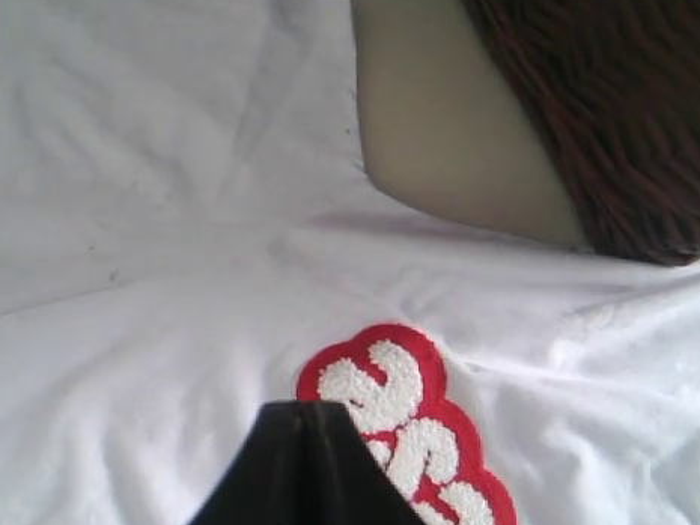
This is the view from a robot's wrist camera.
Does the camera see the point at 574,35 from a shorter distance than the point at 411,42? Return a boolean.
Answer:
true
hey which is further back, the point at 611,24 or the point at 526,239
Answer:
the point at 526,239
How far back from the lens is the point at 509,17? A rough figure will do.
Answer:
around 0.33 meters
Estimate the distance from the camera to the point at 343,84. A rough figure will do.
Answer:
around 0.36 meters
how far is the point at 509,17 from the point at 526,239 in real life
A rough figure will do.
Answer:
around 0.10 meters
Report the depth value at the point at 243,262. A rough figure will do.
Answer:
around 0.34 meters
